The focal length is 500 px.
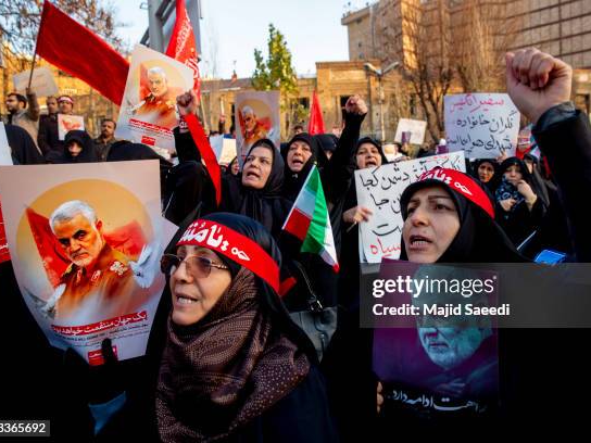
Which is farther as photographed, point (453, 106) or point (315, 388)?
point (453, 106)

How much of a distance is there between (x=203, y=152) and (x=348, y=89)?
3272cm

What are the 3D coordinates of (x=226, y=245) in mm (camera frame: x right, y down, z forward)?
(-256, 91, 1867)

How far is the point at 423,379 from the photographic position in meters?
1.60

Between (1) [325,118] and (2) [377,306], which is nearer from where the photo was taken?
(2) [377,306]

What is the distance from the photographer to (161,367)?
6.05 feet

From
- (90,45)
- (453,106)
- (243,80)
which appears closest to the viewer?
(90,45)

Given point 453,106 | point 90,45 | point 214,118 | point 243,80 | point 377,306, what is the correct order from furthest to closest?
point 243,80 > point 214,118 > point 453,106 > point 90,45 > point 377,306

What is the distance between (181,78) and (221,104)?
2878 cm

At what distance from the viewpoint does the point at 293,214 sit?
2717 mm

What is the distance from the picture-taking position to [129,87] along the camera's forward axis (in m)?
3.31

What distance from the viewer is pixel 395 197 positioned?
3.94 metres

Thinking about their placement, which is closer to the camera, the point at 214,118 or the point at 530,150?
the point at 530,150

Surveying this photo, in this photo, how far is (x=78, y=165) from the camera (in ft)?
6.54

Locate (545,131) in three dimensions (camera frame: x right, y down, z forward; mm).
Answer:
(635, -227, 1270)

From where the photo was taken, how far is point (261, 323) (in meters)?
1.80

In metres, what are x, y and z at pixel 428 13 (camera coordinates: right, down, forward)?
(5.97, -9.33, 22.53)

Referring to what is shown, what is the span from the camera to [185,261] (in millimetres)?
1876

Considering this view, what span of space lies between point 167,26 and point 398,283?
3991 millimetres

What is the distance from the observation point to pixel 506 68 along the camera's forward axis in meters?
1.41

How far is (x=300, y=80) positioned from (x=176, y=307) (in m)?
34.8

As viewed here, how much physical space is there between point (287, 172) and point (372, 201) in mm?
771

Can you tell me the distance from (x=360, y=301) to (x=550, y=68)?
3.26 ft
